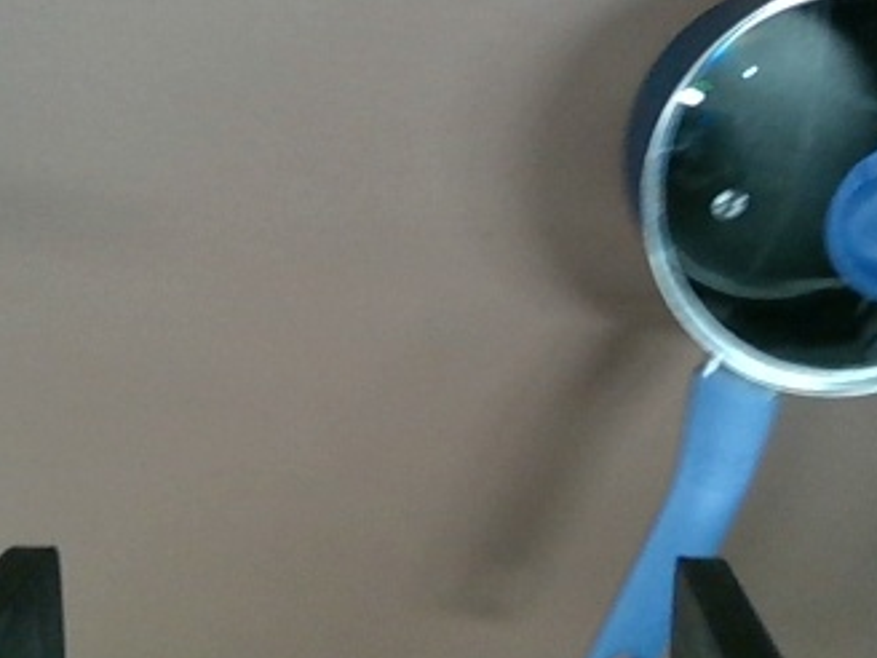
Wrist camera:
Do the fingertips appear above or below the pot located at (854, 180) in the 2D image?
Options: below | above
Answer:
below
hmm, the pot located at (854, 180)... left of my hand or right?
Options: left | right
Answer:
right
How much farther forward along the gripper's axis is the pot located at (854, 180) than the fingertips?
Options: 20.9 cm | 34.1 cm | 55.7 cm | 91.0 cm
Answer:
20.9 cm
